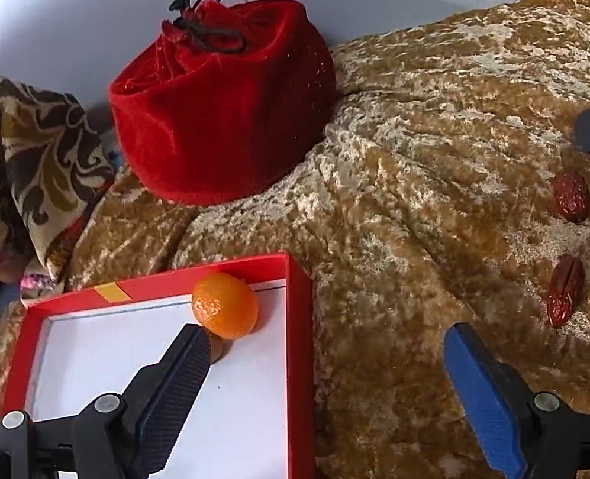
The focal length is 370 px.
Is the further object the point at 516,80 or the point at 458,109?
the point at 458,109

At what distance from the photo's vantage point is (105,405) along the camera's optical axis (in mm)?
72

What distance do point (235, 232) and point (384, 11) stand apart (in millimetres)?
229

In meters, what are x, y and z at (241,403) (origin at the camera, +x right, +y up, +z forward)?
(-0.027, -0.079, 0.163)

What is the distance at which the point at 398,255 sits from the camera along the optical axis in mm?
169

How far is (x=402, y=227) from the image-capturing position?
175mm

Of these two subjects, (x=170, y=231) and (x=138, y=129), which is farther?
(x=170, y=231)

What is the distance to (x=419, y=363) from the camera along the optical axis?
5.60 inches

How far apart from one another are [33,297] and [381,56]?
0.37 m

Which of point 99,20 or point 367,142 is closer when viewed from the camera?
point 367,142

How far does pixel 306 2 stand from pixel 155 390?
1.018 ft

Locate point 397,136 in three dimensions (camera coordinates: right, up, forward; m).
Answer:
(0.060, 0.061, 0.204)

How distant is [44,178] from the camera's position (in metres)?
0.28

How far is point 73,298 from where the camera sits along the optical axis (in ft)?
0.77

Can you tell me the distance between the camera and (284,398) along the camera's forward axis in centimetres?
15.6

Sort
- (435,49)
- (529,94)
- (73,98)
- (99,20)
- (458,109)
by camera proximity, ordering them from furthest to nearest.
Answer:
1. (73,98)
2. (99,20)
3. (435,49)
4. (458,109)
5. (529,94)

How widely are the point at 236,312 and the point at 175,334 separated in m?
0.06

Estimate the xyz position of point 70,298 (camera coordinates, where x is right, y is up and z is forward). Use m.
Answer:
(-0.170, -0.045, 0.236)

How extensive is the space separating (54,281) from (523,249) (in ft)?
1.11

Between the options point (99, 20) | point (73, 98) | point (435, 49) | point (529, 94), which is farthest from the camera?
point (73, 98)

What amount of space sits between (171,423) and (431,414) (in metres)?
0.10

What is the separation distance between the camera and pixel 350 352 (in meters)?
0.15

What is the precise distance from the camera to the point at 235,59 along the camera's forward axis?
0.19 metres
